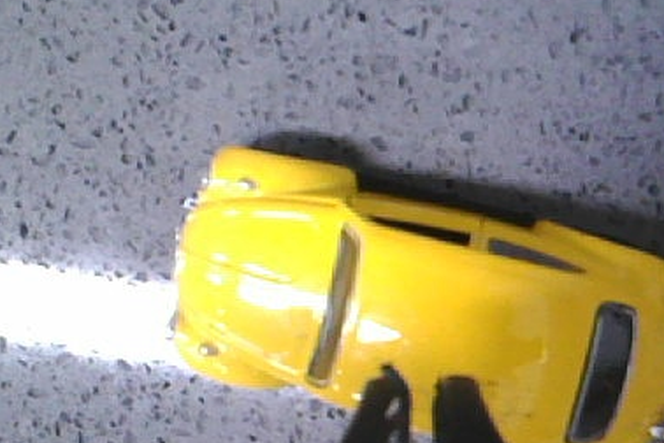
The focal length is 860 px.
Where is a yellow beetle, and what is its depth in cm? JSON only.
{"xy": [440, 322], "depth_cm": 14.7}
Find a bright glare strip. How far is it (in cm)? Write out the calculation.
Pixel: (20, 296)
Edges: (35, 347), (47, 267)
Size in pixels = √((47 - 35)² + (347 - 267)²) = 81 px
True size ≈ 1.8 cm
Depth = focal length × true size / size in pixels = 860 × 1.8 / 81 = 19.1 cm
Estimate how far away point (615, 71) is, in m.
0.182
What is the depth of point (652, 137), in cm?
18.2
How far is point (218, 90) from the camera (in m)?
0.187
